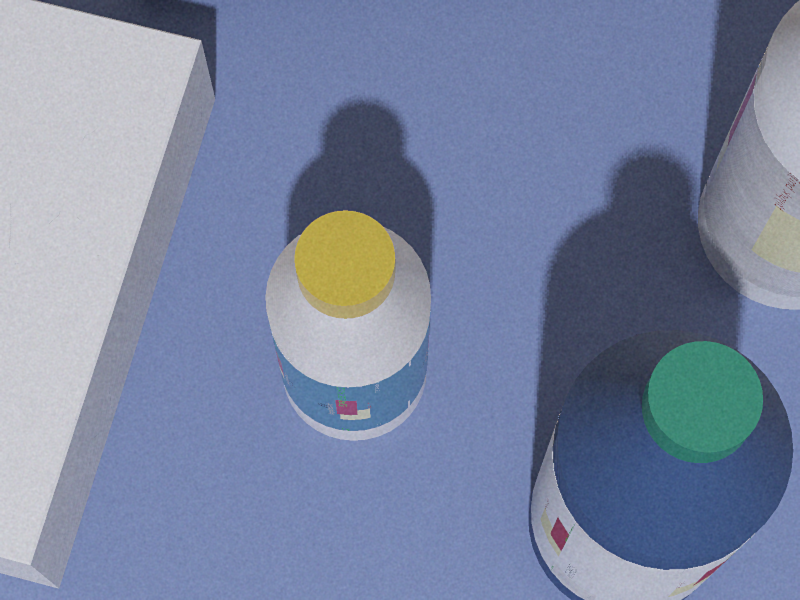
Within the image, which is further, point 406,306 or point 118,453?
point 118,453

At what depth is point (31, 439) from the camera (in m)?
0.592

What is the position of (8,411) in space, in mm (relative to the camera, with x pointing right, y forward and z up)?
(-130, 595, -37)

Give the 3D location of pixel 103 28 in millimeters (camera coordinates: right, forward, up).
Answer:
(-105, 637, 96)

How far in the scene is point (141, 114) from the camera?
0.627m

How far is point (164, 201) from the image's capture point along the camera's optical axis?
2.107 ft

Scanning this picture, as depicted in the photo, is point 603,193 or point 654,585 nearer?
point 654,585

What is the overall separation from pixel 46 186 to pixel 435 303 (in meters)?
0.147

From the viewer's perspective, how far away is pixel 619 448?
1.627 feet

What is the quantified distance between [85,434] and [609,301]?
0.645ft

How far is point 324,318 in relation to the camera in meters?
0.546

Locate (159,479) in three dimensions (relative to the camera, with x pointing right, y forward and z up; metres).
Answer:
(-0.086, 0.642, -0.064)

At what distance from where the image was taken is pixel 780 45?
1.788ft

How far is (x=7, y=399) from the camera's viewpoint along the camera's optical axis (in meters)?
0.596

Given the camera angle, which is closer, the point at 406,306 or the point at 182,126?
the point at 406,306

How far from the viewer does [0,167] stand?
24.44 inches

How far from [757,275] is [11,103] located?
270 millimetres

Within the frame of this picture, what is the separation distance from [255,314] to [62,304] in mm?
82

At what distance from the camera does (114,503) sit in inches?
25.15

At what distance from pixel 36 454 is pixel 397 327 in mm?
131

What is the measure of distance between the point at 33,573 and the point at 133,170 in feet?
0.463
